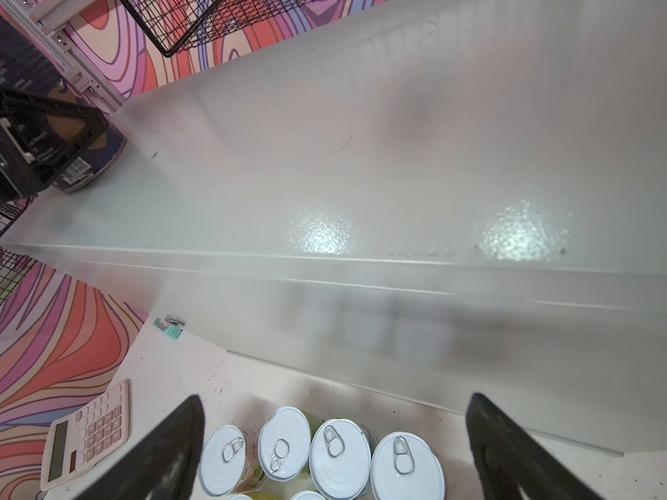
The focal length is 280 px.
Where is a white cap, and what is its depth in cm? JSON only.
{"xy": [406, 467], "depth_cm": 29.4}
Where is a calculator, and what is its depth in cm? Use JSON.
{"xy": [89, 434], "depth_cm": 53.0}
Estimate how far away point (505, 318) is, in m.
0.10
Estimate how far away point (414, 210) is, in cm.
9.9
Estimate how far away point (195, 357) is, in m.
0.56
